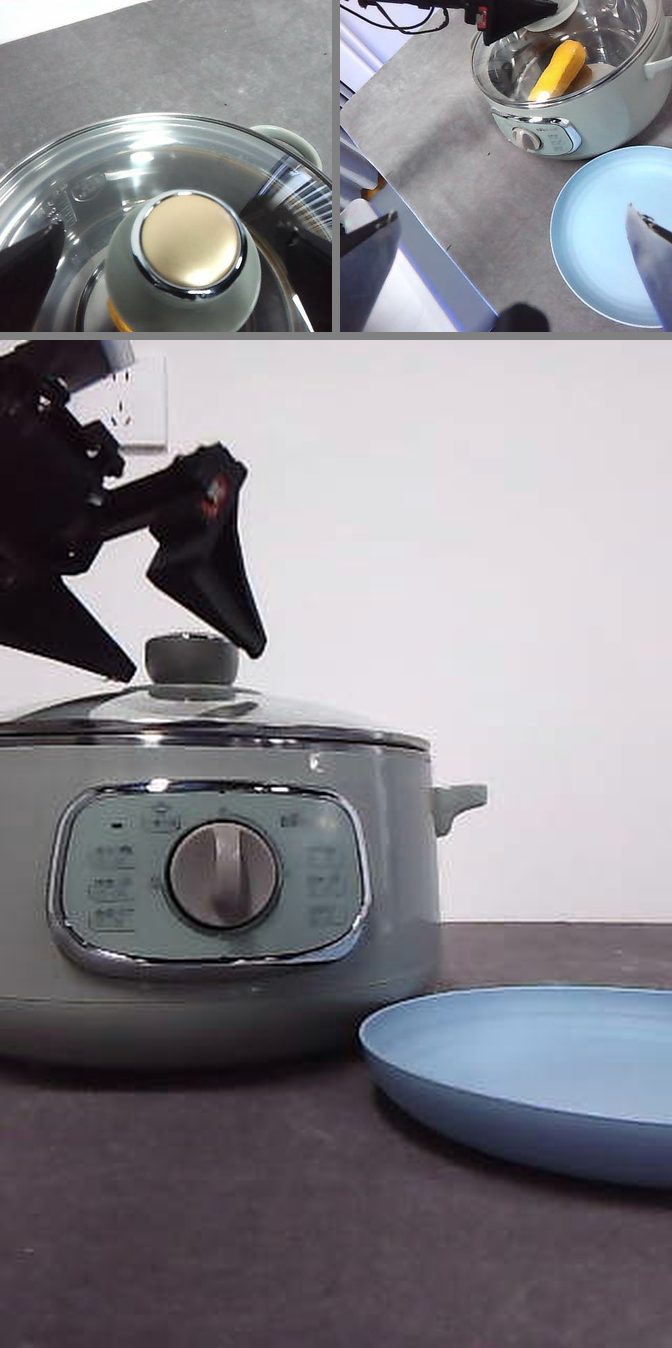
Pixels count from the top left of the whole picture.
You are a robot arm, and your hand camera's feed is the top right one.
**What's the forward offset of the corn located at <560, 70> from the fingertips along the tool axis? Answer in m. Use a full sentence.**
To be level with the corn located at <560, 70>, the gripper must still advance 0.338 m.

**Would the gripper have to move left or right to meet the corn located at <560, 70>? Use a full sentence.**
In this image, the corn located at <560, 70> sits on the gripper's right.

